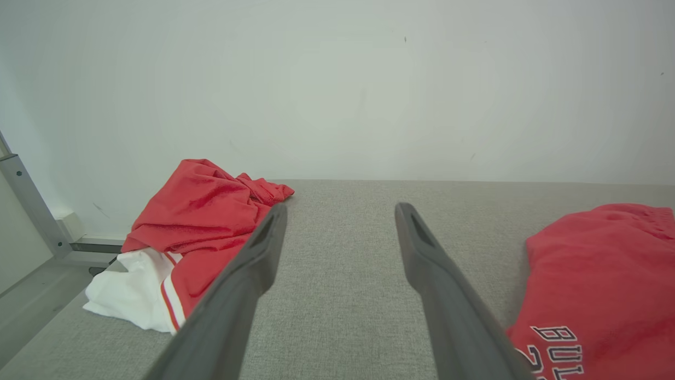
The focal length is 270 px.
<question>For this photo, is the spot at (306, 270) or the spot at (238, 54) closer to the camera?</question>
<answer>the spot at (306, 270)</answer>
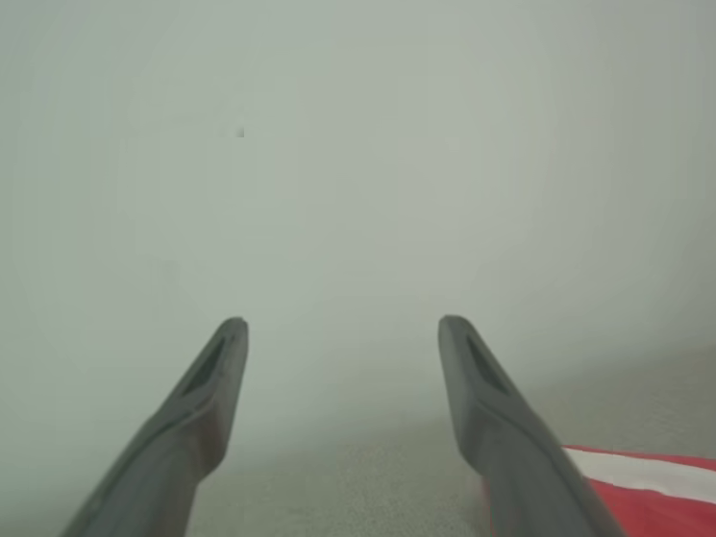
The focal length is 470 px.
<question>For this photo, is the spot at (324, 85) or the spot at (546, 359) closer to the camera?</question>
<answer>the spot at (324, 85)</answer>
